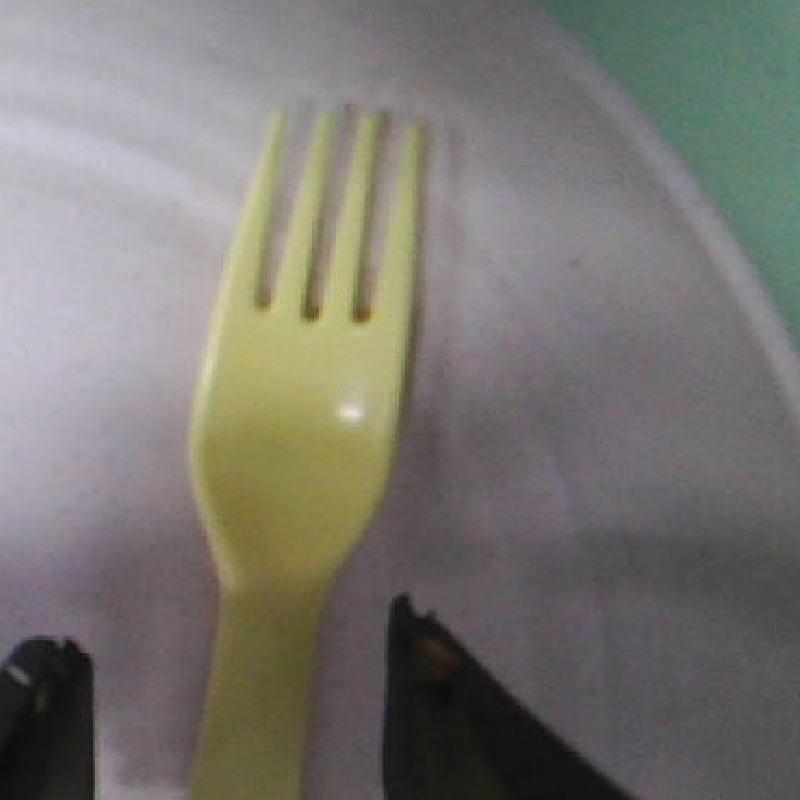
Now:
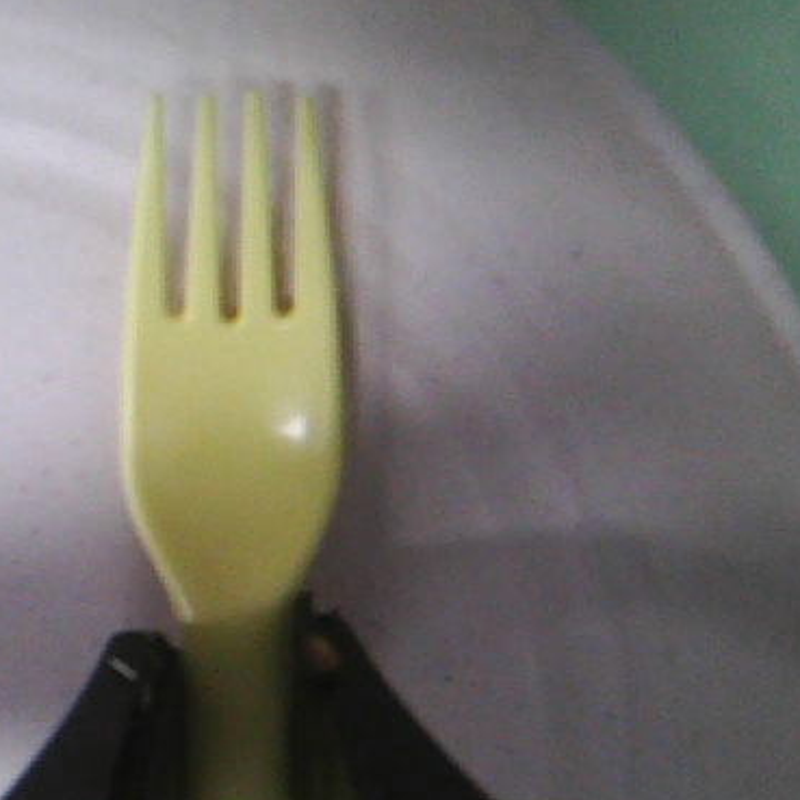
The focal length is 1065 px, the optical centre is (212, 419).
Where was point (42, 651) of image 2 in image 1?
[68, 629]
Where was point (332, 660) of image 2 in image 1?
on the gripper
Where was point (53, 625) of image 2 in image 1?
[80, 604]
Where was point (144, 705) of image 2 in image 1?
on the gripper
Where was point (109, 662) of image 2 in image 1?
on the gripper
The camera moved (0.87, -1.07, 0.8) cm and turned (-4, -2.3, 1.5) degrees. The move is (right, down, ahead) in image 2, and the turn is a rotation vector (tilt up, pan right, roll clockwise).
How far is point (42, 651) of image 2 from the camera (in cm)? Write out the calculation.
In image 1: (68, 629)
Lens distortion: small
Corrected for the turn = (68, 629) rotated by (4, 2.3, -1.5) degrees = (117, 555)
Shift in y = 555 - 651 = -96 px
Pixels from centre = 555 - 419 = 136 px
Depth = (focal length · move down - pixels from centre · move ahead) / shift = (1065 · (-1.07) - 136 · 0.8) / (-96) = (-1139.55 - 108.8) / (-96) = -1248.35 / (-96) = 13.0 cm
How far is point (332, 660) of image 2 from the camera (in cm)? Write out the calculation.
In image 1: it moves with the camera, so can't triangulate
Depth ≈ 10.3 cm
